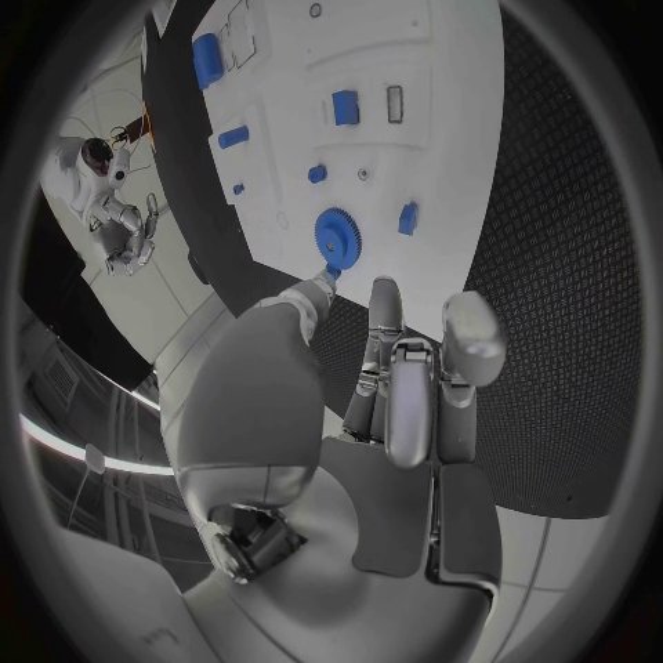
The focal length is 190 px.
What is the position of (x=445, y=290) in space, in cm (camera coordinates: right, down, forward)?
(11.0, -3.3, 16.4)

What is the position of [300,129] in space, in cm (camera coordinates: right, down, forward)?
(-3.4, -16.5, 14.5)

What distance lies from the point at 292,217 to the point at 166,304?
1.613 m

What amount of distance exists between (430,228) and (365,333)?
6.75 inches

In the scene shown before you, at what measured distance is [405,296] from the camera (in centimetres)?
20.0

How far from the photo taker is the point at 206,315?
5.403ft

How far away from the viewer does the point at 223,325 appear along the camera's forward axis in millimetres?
1777

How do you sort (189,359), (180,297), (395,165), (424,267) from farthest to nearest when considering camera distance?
(189,359)
(180,297)
(424,267)
(395,165)

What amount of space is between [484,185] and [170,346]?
2099mm

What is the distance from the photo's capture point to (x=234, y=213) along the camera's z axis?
1.050ft

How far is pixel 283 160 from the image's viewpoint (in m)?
0.182

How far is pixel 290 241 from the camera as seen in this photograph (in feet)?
0.870

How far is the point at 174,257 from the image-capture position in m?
1.071

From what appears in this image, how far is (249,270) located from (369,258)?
0.333m

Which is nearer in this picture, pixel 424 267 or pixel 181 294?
pixel 424 267

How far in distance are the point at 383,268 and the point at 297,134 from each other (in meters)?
0.150

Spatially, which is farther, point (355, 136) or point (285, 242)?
point (285, 242)

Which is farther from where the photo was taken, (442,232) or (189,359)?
(189,359)

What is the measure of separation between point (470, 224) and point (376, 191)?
0.282 feet

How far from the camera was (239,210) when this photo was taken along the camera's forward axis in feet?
0.947

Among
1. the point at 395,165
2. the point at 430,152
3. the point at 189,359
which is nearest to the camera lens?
the point at 430,152

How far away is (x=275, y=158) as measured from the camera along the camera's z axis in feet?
0.603

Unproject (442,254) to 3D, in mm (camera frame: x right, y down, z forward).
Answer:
(99, -56, 148)
